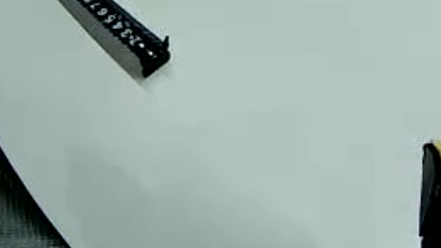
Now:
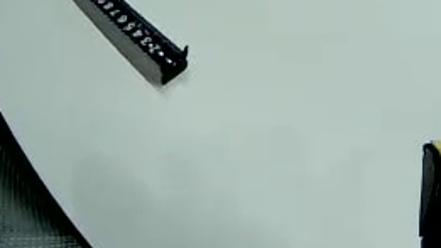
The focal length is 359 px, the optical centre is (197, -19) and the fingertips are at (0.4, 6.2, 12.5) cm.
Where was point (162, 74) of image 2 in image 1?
[143, 67]
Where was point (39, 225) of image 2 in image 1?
[30, 228]
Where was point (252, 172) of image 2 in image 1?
[241, 167]
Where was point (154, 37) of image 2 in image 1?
[134, 29]
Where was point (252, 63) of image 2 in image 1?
[239, 52]
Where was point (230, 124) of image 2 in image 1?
[216, 116]
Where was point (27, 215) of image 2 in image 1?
[19, 217]
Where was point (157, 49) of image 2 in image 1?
[138, 41]
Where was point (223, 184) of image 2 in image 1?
[211, 180]
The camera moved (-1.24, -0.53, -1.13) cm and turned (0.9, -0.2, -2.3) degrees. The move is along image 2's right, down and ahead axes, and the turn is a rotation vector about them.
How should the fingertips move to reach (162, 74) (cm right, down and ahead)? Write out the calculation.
Same point in image 1: (143, 67)
Lens distortion: small
Corrected for the turn = (143, 67) rotated by (-0.9, 0.2, 2.3) degrees = (141, 71)
Parallax in x = 141 - 162 = -21 px
Pixels from centre = 141 - 197 = -56 px
Depth = (focal length · move right - pixels from centre · move ahead) / parallax = (359 · (-1.24) - (-56) · (-1.13)) / (-21) = (-445.16 - 63.28) / (-21) = -508.44 / (-21) = 24.2 cm
Right of the camera = (x - centre x) · depth / focal length = (162 - 197) · 24.2 / 359 = -2.4 cm
Down from the camera = (y - centre y) · depth / focal length = (74 - (-19)) · 24.2 / 359 = 6.3 cm
Offset = (right, down, depth) - fingertips = (-2.4, 6.3, 24.2) - (0.4, 6.2, 12.5) = (-2.8, 0.1, 11.7) cm
If I closed now, would that point be between the fingertips? no
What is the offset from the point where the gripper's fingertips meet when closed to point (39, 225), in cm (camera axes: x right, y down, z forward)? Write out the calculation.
Same point in image 1: (30, 228)
Lens distortion: too large to triangulate
Estimated depth ≈ 15.8 cm
Right of the camera ≈ -9.2 cm
Down from the camera ≈ 14.1 cm
Offset = (right, down, depth) - fingertips = (-9.2, 14.1, 15.8) - (0.4, 6.2, 12.5) = (-9.6, 7.9, 3.3) cm
If I closed now, would that point be between the fingertips? no
